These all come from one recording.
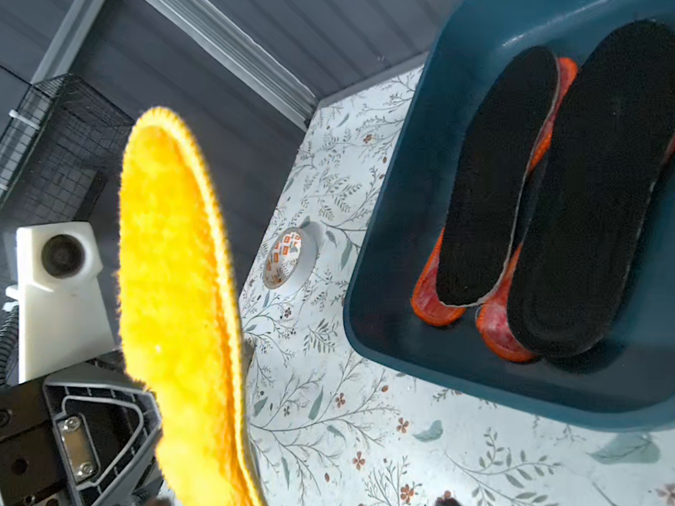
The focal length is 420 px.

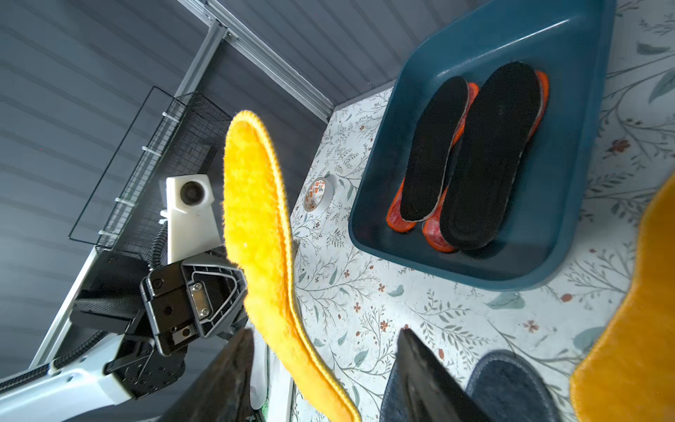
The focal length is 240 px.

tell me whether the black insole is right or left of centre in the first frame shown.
right
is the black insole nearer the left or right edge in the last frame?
right
